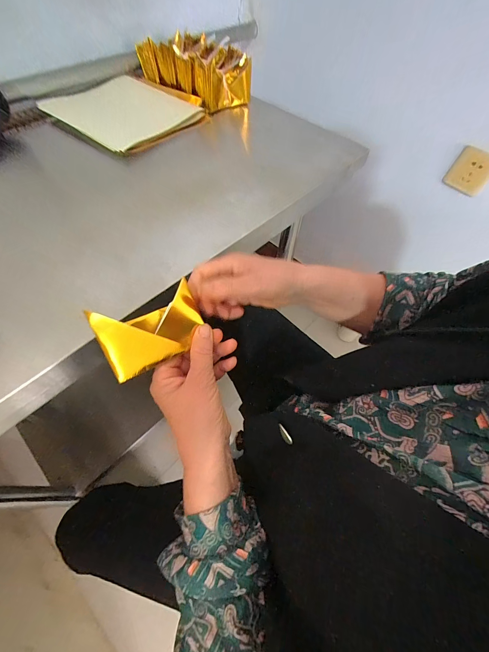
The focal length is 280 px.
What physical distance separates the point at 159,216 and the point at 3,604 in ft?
2.584

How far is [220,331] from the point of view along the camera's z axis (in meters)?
0.297

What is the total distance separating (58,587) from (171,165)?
3.225 feet

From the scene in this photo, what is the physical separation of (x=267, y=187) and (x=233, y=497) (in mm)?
438

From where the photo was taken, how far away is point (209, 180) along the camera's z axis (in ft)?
1.537

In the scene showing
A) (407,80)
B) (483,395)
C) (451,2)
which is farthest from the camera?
(407,80)

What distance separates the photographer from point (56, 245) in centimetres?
38.4

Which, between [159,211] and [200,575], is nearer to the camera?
[200,575]

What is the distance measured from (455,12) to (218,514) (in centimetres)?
61.7

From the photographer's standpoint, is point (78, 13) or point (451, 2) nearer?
point (451, 2)

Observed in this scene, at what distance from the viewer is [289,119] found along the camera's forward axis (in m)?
0.581

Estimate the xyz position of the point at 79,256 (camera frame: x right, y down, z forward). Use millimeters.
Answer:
(-220, -93, 369)

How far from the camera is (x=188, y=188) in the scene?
1.520 feet

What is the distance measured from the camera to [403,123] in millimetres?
593

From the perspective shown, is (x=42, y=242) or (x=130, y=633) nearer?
(x=42, y=242)

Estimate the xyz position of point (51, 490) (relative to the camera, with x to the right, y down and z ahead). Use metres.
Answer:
(-0.449, 0.381, 0.641)

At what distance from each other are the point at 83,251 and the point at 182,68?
1.536 ft

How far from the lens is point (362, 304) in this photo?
34.2 cm

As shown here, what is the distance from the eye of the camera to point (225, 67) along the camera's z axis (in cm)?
55.4

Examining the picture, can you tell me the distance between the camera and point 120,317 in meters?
0.330

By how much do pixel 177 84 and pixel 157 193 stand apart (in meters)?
0.337

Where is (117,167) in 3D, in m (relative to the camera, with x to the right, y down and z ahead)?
(-0.219, -0.274, 0.478)

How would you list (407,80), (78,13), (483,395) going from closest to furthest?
(483,395)
(407,80)
(78,13)
